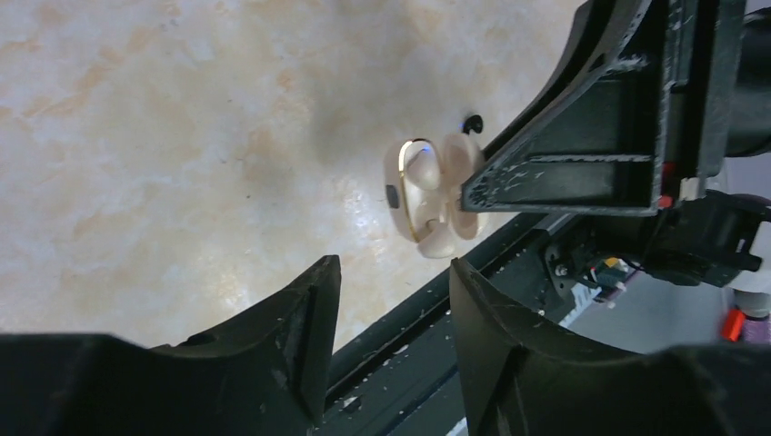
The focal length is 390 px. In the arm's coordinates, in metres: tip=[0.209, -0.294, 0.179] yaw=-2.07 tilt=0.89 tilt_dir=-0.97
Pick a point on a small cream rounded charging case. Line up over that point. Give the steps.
Small cream rounded charging case: pixel (429, 168)
Where the gripper would land: (283, 224)
Error right in the picture ≈ 0.034 m
Error up in the picture ≈ 0.039 m
Picture right, in the arm's axes = (cos(yaw), sin(yaw)) = (cos(-2.07), sin(-2.07)) = (-0.479, -0.878)
Picture up, in the arm's axes = (-sin(yaw), cos(yaw)) = (0.878, -0.479)
Move = error right × picture right + error up × picture up = 0.034 × (-0.479, -0.878) + 0.039 × (0.878, -0.479) = (0.018, -0.049) m
Goal = tip + move = (0.209, -0.294) + (0.018, -0.049) = (0.227, -0.343) m
Distance to move = √(0.018² + (-0.049)²) = 0.052 m
Lined up before moving (within 0.02 m)? 0.052 ≥ 0.02, so no
